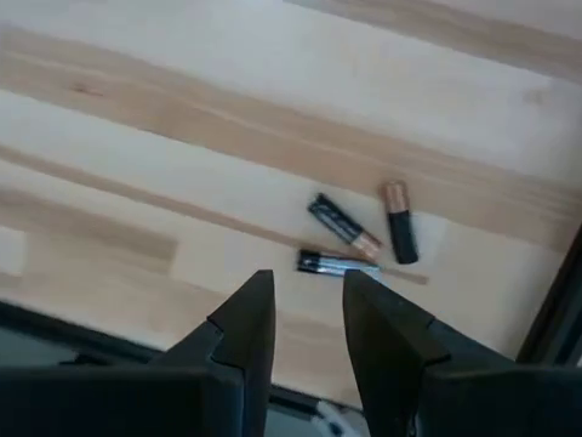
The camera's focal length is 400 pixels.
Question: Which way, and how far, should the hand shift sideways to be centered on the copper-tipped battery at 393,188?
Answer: 2.5 inches right.

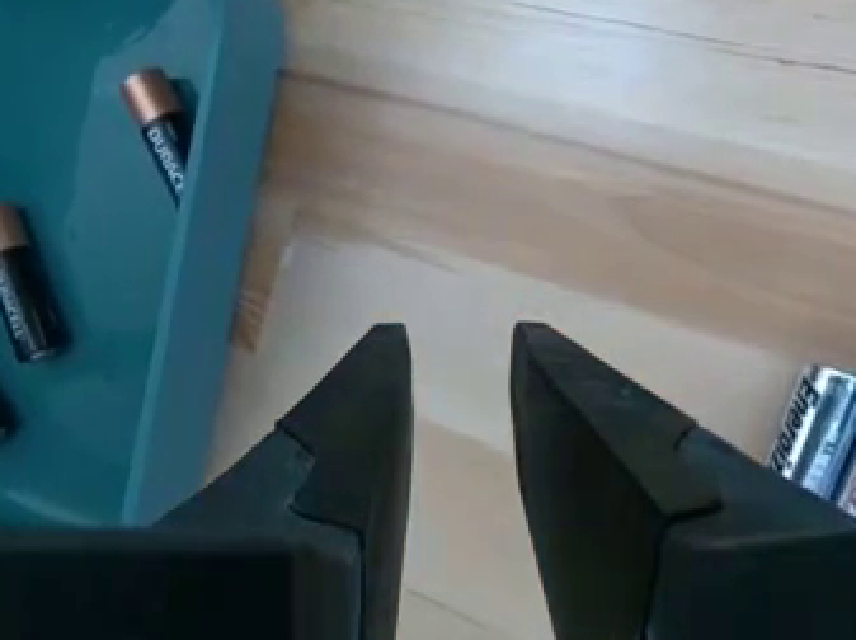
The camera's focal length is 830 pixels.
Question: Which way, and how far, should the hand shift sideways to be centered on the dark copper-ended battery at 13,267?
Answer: 4.7 inches left.

